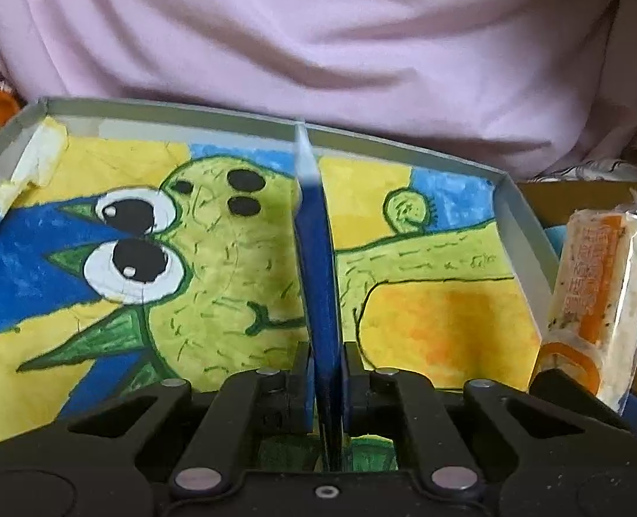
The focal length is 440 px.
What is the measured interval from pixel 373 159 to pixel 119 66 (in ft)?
0.631

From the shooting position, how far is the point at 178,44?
25.9cm

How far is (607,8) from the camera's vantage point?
33.0 cm

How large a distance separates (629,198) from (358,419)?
0.947ft

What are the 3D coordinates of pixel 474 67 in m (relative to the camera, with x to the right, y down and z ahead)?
(0.127, -0.155, 0.315)

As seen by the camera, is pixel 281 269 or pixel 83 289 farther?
pixel 281 269

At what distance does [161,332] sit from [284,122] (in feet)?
0.538

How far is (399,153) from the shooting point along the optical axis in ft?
0.980

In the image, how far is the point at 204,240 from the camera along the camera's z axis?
0.235m

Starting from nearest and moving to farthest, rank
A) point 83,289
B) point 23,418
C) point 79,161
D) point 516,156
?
1. point 23,418
2. point 83,289
3. point 79,161
4. point 516,156

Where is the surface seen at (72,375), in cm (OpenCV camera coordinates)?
(-10.8, 5.2, 16.5)

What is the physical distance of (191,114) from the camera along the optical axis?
0.890ft

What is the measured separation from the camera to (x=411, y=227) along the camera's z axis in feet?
0.917

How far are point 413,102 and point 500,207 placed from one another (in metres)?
0.100

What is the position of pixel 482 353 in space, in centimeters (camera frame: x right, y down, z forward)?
(8.8, 5.2, 22.1)

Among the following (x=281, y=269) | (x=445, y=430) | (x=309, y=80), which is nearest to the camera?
(x=445, y=430)

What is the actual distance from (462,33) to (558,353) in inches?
10.79

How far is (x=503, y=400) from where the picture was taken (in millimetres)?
88

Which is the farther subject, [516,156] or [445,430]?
[516,156]

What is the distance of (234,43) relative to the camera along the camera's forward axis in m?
0.266

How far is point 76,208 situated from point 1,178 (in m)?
0.055

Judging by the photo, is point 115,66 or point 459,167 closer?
point 115,66

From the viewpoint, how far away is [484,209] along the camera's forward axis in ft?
0.988
